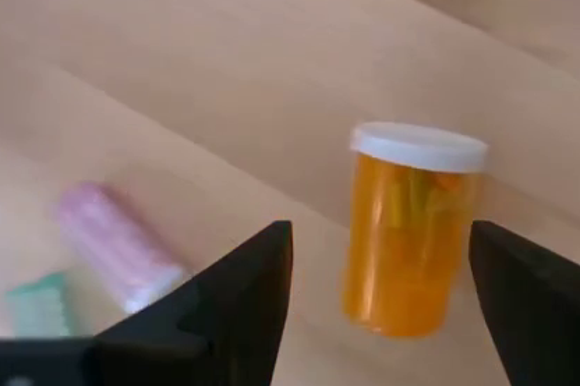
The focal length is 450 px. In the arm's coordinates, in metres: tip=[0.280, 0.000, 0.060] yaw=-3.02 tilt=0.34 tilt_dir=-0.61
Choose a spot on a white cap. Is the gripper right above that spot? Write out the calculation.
White cap: at (420, 147)
Spot straight below the gripper: (413, 209)
Error right in the picture ≈ 0.001 m
Error up in the picture ≈ 0.019 m
Picture right, in the arm's axes = (cos(yaw), sin(yaw)) = (cos(-3.02), sin(-3.02)) = (-0.993, -0.121)
Picture up, in the arm's axes = (-sin(yaw), cos(yaw)) = (0.121, -0.993)
Move = error right × picture right + error up × picture up = 0.001 × (-0.993, -0.121) + 0.019 × (0.121, -0.993) = (0.001, -0.019) m
New position = tip + move = (0.280, 0.000) + (0.001, -0.019) = (0.281, -0.019) m
Length of the move = √(0.001² + (-0.019)²) = 0.019 m
Lined up (within 0.02 m)? 0.019 < 0.02, so yes
